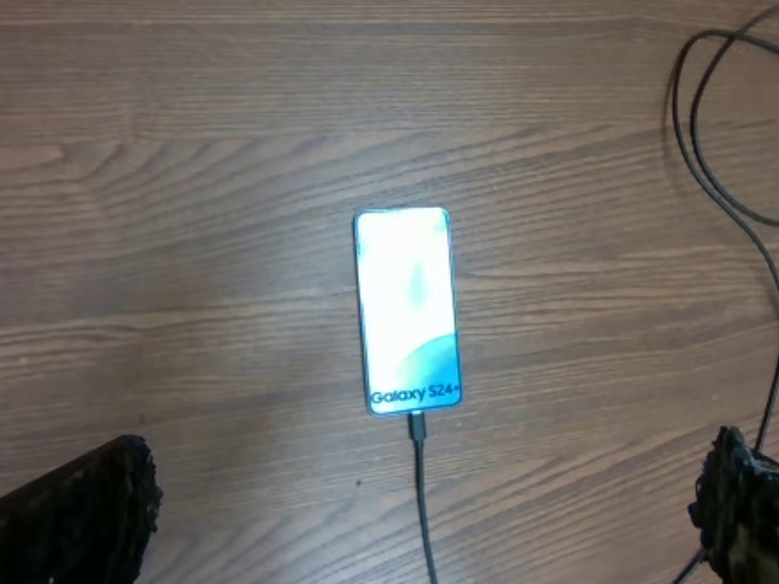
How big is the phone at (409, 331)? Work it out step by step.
True size ~ 15.9 cm
Edges: (400, 208), (415, 411)
Size in the image = sqrt((415 - 400)**2 + (411 - 208)**2) = 204 px
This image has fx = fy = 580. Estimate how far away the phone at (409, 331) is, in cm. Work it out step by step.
Distance = focal length * true size / size in the image = 580 * 15.9 / 204 = 45.2 cm
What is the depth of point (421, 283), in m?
0.46
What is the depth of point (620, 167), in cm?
52.6
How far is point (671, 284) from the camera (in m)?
0.53
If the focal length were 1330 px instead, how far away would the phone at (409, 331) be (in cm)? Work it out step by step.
Distance = focal length * true size / size in the image = 1330 * 15.9 / 204 = 103.7 cm
